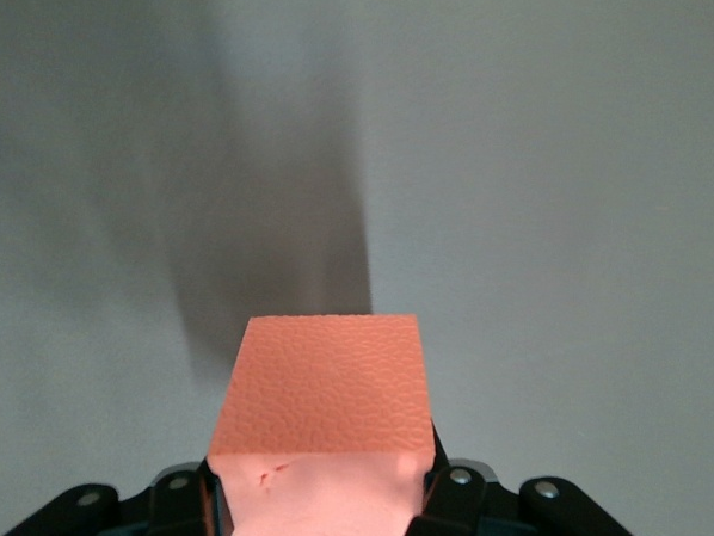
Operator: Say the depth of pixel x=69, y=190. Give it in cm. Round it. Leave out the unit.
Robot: 17
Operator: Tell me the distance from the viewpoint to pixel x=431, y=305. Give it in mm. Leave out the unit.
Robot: 218
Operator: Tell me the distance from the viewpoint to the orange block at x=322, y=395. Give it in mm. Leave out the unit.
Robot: 135
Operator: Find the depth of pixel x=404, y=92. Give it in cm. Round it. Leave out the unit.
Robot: 18
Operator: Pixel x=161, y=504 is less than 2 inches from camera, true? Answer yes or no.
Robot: no
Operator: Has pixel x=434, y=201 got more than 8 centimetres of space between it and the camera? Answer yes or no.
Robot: yes
